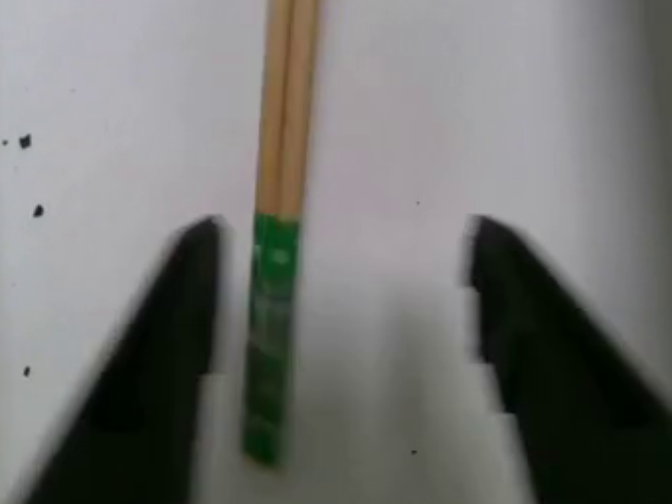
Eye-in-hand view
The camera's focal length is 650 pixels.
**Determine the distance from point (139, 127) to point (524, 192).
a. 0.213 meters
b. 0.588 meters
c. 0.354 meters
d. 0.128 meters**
d

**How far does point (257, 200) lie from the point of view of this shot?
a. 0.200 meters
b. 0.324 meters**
a

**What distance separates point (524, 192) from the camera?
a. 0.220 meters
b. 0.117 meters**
a

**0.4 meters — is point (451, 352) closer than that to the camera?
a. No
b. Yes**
b

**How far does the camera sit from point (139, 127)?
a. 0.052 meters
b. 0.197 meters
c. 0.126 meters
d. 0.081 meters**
b

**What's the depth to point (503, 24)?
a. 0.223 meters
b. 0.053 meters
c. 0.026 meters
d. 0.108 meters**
a

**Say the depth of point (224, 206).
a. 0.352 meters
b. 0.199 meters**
b

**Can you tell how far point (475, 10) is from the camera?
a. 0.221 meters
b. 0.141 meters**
a

